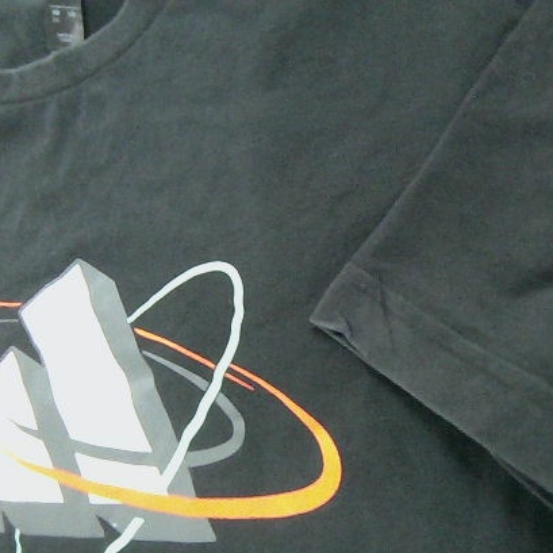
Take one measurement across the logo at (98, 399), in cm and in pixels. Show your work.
Physical size ≈ 11.6 cm
Edges: (55, 280), (150, 540)
Size in the image = √((150 − 55)² + (540 − 280)²) = 277 px
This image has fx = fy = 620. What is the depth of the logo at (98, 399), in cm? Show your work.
Depth = focal length × physical size / size in the image = 620 × 11.6 / 277 = 26.0 cm
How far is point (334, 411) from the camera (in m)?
0.22
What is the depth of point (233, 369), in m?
0.23
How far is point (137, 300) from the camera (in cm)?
25.2
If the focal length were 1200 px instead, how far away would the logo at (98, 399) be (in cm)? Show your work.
Depth = focal length × physical size / size in the image = 1200 × 11.6 / 277 = 50.3 cm
